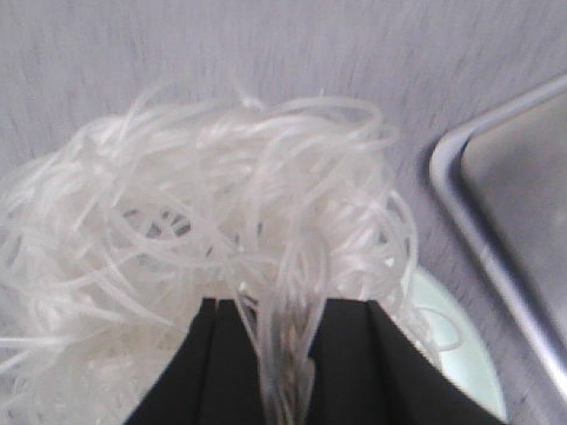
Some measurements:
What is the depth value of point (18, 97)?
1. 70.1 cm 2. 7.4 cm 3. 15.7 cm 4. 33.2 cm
4.
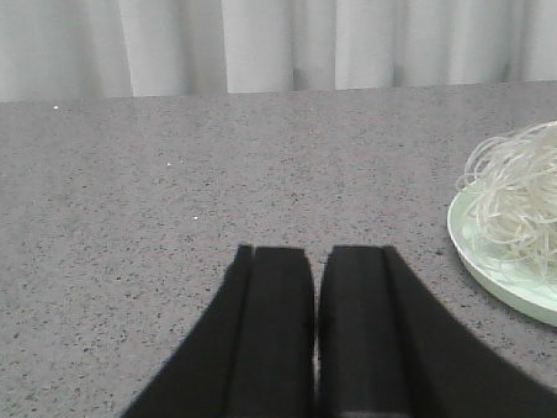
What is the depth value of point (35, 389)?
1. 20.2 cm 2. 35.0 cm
2.
